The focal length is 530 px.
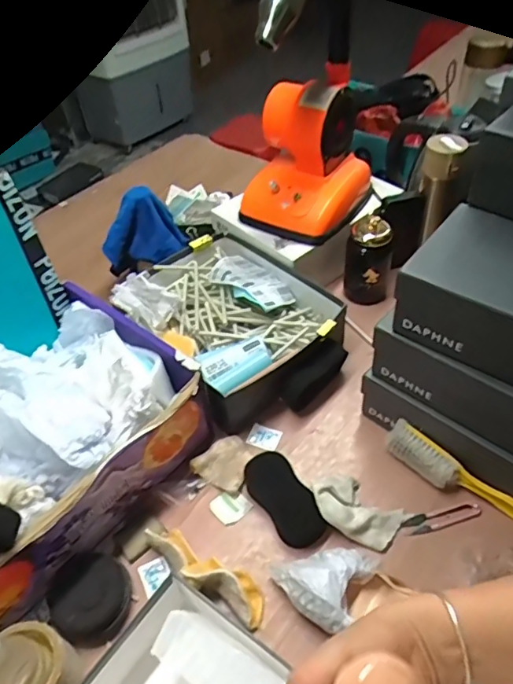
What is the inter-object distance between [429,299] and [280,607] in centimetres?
39.3

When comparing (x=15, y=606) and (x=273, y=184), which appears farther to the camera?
(x=273, y=184)

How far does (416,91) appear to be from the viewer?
111.0 cm

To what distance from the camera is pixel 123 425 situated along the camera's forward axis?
65.6cm

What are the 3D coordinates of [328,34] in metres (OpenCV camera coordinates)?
(0.111, -0.475, 0.817)

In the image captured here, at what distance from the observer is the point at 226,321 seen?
832 mm

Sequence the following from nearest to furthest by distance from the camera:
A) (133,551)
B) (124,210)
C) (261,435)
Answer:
(133,551)
(261,435)
(124,210)

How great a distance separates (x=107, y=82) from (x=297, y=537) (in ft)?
7.779

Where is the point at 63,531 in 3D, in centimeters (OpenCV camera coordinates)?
(-22.1, 21.6, 60.4)

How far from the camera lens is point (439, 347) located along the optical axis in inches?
23.83

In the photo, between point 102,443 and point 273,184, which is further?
point 273,184

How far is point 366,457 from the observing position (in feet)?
2.457

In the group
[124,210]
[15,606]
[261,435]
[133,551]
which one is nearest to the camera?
[15,606]

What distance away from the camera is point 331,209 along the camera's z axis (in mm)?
887

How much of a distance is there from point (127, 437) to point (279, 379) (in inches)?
9.79

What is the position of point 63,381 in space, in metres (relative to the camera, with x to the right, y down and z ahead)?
(-0.244, 0.050, 0.668)

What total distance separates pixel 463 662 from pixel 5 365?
0.604m

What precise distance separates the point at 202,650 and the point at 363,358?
47.0 centimetres

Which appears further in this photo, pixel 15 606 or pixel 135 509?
pixel 135 509

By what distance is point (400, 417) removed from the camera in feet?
2.375

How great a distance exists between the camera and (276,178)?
0.891m

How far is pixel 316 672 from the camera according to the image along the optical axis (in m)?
0.294

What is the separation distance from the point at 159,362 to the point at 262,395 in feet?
0.556
